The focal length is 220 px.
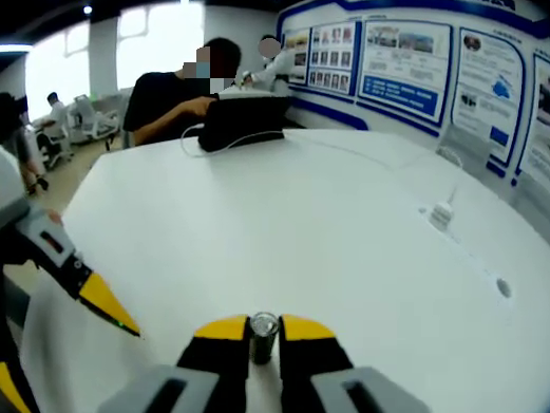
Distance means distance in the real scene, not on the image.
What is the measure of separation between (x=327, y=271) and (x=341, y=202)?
14.7 cm

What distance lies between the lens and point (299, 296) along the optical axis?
0.190 meters

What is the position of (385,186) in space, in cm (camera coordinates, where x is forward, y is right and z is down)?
(39.9, 21.8, -4.0)

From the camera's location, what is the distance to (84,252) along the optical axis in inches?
7.58

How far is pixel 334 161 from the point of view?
0.481m

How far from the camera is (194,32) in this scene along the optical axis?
3097mm

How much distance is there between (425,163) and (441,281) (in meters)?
0.538

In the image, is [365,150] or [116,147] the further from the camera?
[116,147]

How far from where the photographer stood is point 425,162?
609 millimetres

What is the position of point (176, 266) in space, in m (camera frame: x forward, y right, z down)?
(0.204, -0.099, 0.061)

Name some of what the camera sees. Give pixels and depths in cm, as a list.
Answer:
- coil-wrapped pin [264, 337]: 10.6 cm

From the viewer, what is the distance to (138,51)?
282.3 centimetres

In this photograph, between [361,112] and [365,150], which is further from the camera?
[361,112]

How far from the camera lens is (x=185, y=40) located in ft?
10.242

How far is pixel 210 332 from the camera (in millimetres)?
78

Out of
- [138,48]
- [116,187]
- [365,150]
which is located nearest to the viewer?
[116,187]

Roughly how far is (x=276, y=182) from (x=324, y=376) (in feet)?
1.090

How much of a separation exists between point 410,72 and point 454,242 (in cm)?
224.2
